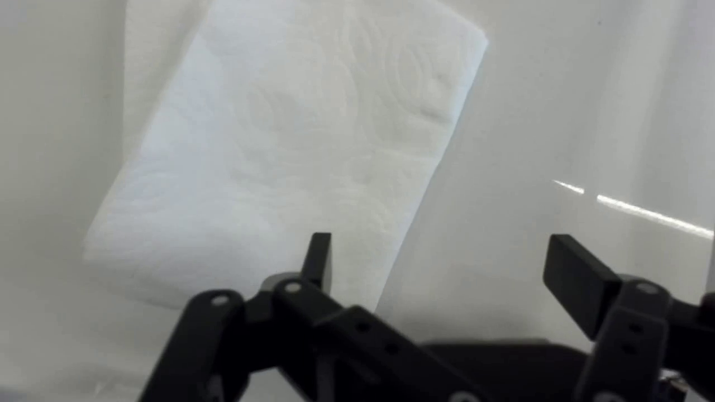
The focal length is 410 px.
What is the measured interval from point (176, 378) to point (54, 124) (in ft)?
0.629

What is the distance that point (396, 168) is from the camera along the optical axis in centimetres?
22.2

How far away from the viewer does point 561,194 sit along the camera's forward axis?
228mm

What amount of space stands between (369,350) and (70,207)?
0.214 m

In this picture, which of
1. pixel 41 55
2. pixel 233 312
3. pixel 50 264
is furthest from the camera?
pixel 50 264

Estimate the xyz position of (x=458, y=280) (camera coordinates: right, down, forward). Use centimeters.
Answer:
(5.8, 4.6, 24.1)

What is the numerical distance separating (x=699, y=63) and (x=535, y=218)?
113 millimetres

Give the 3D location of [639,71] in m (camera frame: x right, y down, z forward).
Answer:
(0.145, -0.068, 0.213)

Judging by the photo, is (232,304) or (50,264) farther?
(50,264)

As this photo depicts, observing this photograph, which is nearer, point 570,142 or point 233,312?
point 233,312

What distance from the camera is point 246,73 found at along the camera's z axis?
0.208 metres

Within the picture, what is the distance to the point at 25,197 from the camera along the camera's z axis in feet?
0.727

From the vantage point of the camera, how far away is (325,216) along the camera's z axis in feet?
0.748

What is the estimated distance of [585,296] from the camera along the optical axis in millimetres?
133

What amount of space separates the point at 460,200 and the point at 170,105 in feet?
0.530

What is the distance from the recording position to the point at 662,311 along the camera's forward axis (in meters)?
0.104

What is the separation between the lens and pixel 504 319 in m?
0.249

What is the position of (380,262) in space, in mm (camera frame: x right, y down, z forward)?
(12, 35, 236)

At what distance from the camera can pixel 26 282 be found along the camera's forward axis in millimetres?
236

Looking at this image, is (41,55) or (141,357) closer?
(41,55)

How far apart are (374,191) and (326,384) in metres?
0.137

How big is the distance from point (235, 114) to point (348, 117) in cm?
5.9

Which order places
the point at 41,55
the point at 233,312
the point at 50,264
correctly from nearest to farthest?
the point at 233,312 → the point at 41,55 → the point at 50,264
